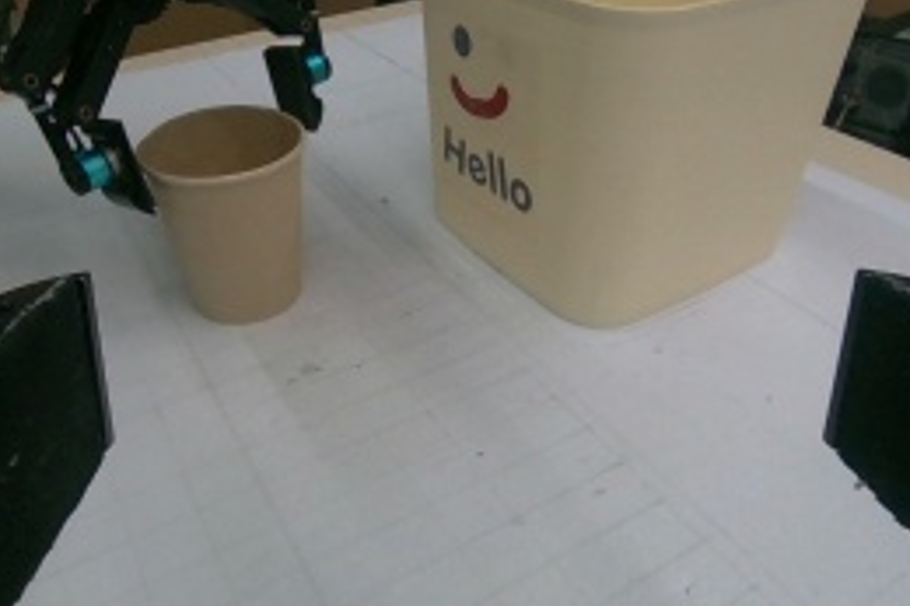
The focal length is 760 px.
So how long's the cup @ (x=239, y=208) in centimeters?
10.1 cm
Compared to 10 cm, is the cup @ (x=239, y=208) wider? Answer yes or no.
No
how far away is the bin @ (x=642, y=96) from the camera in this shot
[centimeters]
27.5 cm
